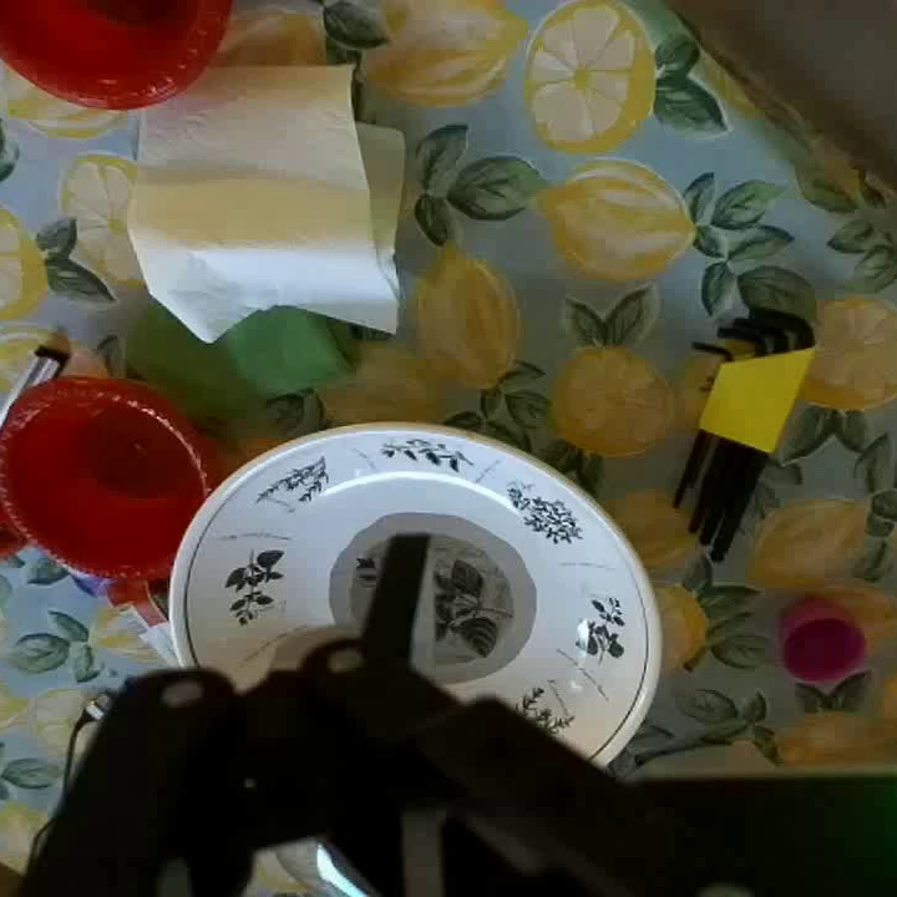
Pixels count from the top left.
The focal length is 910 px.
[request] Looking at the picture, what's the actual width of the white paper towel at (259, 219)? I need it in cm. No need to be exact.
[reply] Close to 15cm.
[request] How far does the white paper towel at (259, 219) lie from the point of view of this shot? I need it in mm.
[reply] Around 495mm.
